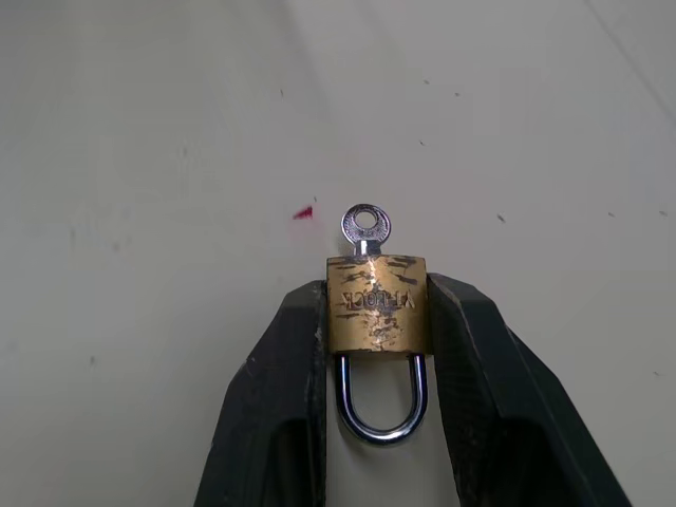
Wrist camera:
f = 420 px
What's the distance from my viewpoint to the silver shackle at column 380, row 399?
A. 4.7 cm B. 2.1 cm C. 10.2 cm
C
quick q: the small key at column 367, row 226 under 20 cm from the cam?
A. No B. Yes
B
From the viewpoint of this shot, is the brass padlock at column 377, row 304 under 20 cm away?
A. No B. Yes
B
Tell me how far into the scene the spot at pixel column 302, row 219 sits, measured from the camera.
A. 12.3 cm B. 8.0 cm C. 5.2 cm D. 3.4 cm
A
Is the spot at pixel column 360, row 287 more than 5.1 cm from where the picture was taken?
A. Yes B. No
A
